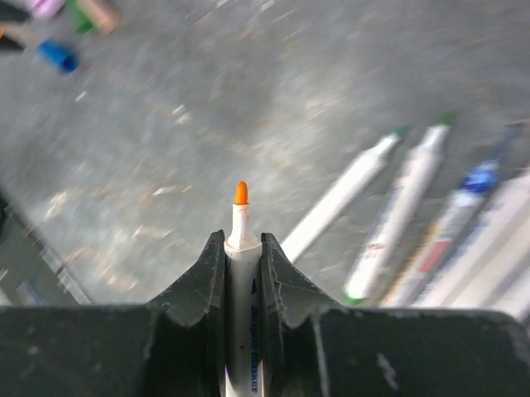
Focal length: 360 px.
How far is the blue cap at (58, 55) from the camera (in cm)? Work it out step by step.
True span ≈ 3.2 cm
Edge pixels: (43, 42), (75, 69)
Span in the image = √((75 - 43)² + (69 - 42)²) = 42 px
Depth = focal length · true span / span in the image = 360 · 3.2 / 42 = 27.4 cm
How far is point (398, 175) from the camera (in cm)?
18.7
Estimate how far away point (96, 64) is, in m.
0.28
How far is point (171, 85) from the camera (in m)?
0.25
